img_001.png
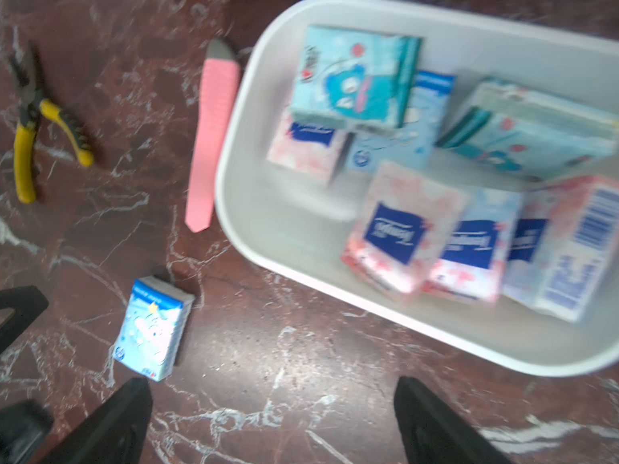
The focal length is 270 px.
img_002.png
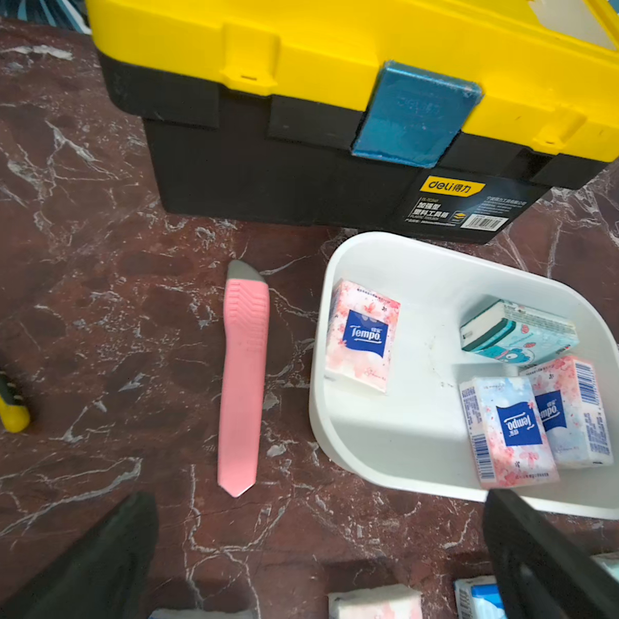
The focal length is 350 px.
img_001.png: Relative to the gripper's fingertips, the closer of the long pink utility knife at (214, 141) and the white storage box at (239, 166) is the white storage box.
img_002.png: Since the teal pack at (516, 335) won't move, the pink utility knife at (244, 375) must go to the right in the image to meet it.
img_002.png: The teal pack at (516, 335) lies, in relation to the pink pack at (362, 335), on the right side of it in the image.
